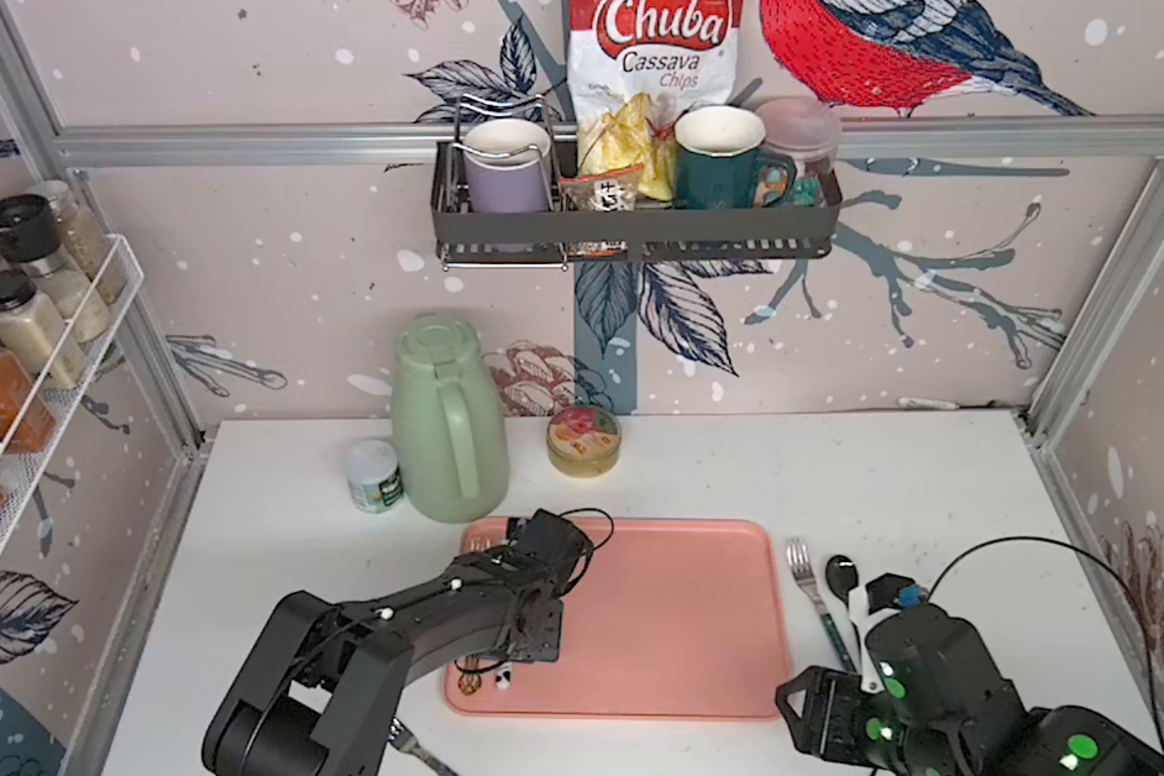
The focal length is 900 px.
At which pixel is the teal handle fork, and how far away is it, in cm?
(796, 551), 108.0 cm
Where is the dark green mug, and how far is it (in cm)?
(722, 163), 82.7 cm
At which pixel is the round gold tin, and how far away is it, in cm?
(582, 440), 117.2 cm
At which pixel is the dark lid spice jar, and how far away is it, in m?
(22, 227), 0.797 m
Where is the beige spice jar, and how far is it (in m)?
(22, 319), 0.770 m
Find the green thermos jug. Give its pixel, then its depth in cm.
(450, 417), 95.8 cm
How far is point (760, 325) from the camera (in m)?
1.19
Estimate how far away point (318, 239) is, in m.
1.08
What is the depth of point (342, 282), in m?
1.12
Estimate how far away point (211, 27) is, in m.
0.90
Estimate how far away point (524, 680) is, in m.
0.96
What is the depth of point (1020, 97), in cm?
95.0
